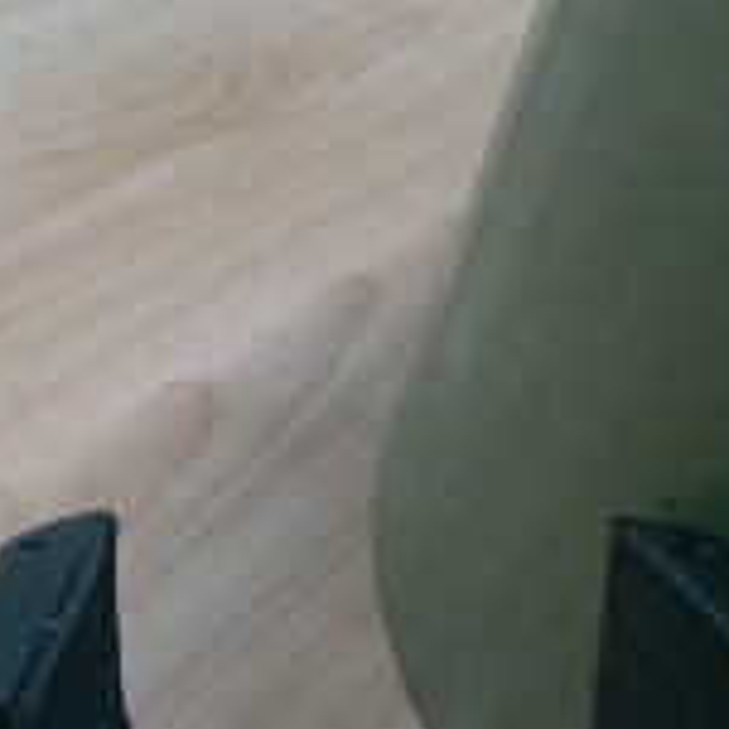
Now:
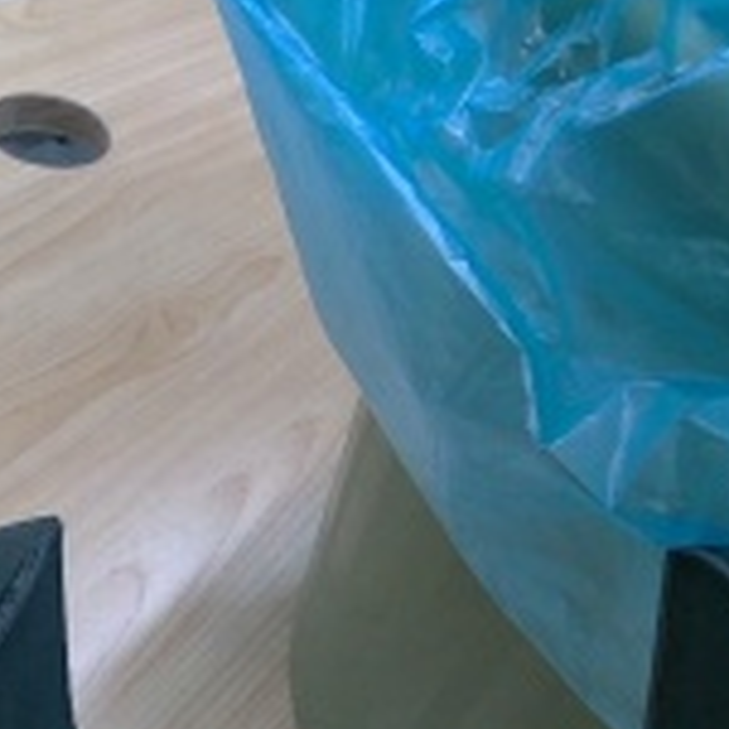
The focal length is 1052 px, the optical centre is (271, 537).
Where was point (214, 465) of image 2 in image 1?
[330, 259]
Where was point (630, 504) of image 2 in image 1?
moved
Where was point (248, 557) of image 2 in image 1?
[374, 387]
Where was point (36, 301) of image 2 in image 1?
[92, 27]
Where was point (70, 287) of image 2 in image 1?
[141, 15]
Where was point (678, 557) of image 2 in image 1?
on the gripper
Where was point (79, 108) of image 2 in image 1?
out of view
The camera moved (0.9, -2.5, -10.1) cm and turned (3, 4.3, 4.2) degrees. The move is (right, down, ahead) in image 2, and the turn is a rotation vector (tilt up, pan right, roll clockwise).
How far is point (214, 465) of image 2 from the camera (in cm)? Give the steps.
In image 1: (330, 259)
Lens distortion: small
With the camera's turn undone = (330, 259) rotated by (-3, -4.3, -4.2) degrees = (233, 317)
Shift in y = 317 - 465 = -148 px
Pixels from centre = 317 - 537 = -220 px
Depth = (focal length * move down - pixels from centre * move ahead) / shift = (1052 * (-2.5) - (-220) * (-10.1)) / (-148) = (-2630 - 2222) / (-148) = -4852 / (-148) = 32.8 cm
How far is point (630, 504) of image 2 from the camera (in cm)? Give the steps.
In image 1: it moved, so can't triangulate
Depth by eye ≈ 10.2 cm
